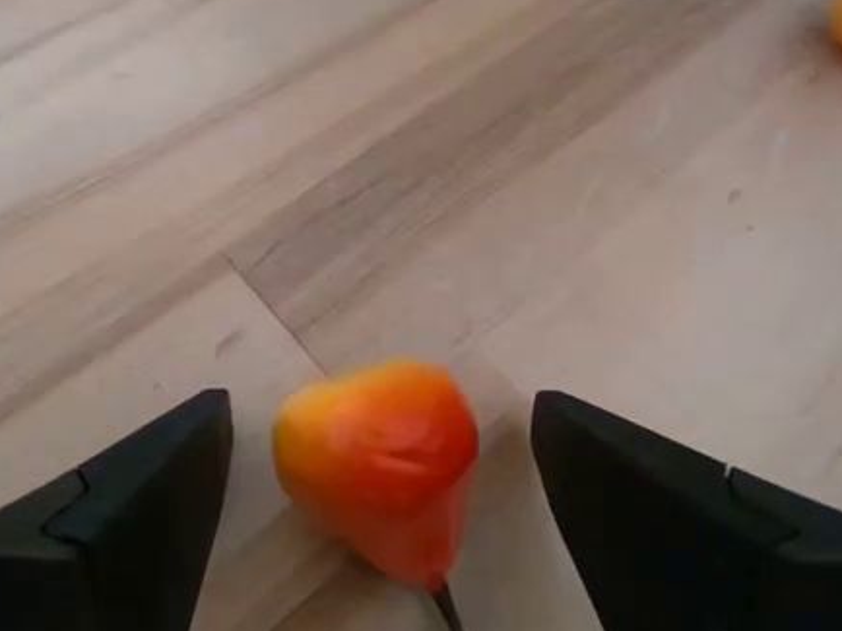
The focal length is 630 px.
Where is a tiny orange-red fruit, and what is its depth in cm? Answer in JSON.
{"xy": [379, 466], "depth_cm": 8.8}
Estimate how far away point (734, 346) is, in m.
0.125
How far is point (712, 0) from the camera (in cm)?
15.9
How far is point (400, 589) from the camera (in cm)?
10.5
